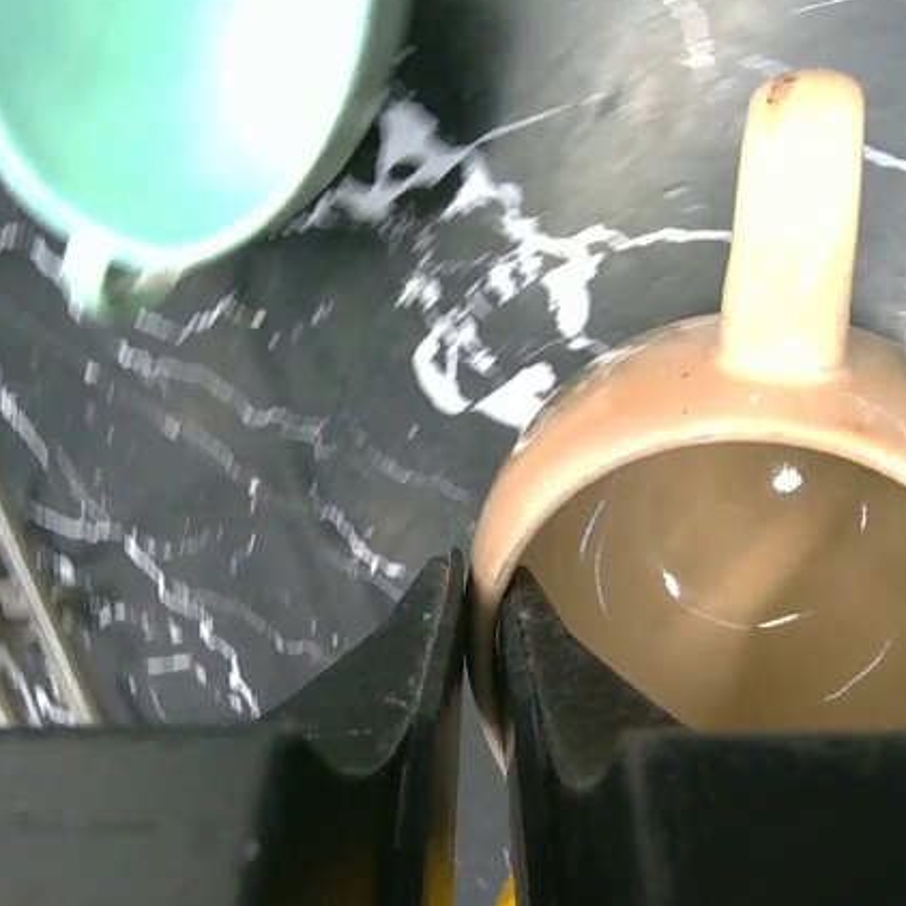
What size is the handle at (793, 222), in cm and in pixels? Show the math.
Real size ~ 4.3 cm
Opposite edges: (778, 383), (809, 71)
Apparent size = sqrt((809 - 778)**2 + (383 - 71)**2) = 314 px
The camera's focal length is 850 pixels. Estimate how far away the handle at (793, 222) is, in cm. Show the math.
Distance from the camera = focal length * real size / apparent size = 850 * 4.3 / 314 = 11.6 cm
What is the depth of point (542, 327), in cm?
20.4
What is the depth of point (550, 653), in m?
0.10
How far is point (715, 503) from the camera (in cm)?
17.0
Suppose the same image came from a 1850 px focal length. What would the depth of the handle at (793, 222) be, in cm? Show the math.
Distance from the camera = focal length * real size / apparent size = 1850 * 4.3 / 314 = 25.3 cm
